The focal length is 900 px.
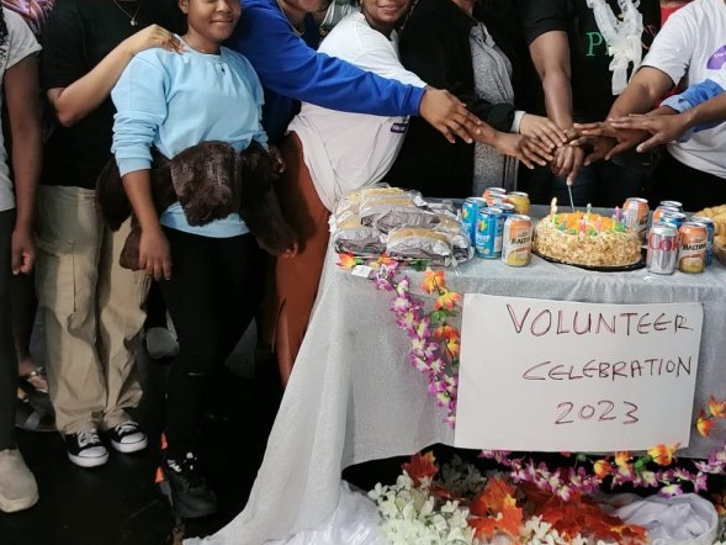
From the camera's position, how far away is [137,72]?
6.64 ft

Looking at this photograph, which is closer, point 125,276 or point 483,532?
point 483,532

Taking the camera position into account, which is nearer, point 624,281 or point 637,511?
point 624,281

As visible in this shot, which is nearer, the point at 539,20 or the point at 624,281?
the point at 624,281

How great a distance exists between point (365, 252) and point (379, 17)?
710mm

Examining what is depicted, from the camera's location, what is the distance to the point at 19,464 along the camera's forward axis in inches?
91.4

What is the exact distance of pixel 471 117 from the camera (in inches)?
85.8

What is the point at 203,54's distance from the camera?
209cm

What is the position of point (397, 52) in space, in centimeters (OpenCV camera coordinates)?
(9, -57, 229)

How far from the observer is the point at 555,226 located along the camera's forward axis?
194cm

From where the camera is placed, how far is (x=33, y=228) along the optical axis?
2.28 meters

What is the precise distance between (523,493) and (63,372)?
123cm

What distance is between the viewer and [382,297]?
1852 mm

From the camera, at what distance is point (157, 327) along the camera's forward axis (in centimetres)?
340

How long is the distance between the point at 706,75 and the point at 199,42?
1.34m

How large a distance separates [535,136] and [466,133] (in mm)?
173

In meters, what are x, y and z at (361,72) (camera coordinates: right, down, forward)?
(0.00, -0.49, 2.15)

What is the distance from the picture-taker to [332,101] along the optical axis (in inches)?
86.2

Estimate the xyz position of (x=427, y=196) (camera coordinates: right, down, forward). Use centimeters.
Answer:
(17, -21, 239)

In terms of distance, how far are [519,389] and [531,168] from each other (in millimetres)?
647

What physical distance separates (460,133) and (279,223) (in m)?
0.49
